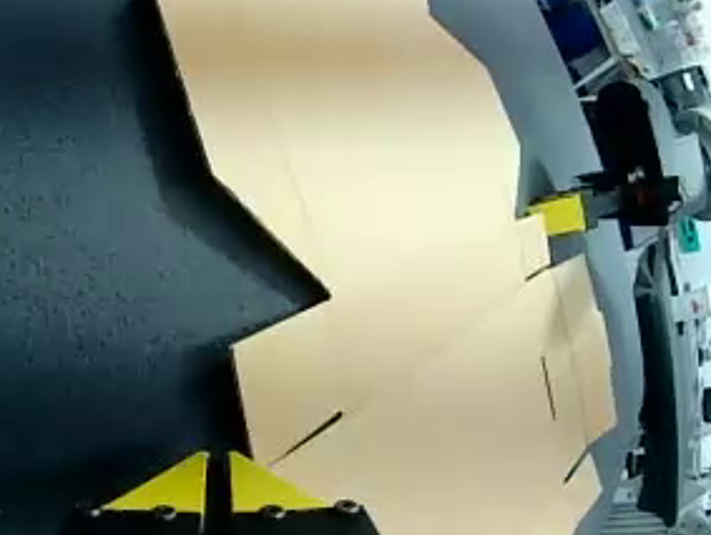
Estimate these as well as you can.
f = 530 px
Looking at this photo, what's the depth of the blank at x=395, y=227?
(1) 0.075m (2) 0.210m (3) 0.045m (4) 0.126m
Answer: 2
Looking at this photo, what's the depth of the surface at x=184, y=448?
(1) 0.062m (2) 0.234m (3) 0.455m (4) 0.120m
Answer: 4
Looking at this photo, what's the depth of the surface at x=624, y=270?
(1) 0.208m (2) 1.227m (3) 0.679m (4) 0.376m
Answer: 3
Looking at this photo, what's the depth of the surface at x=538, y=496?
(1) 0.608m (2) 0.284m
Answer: 2
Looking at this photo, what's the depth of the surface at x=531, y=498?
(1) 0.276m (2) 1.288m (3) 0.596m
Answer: 1
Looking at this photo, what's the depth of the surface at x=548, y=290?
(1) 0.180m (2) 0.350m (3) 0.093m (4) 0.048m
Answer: 2
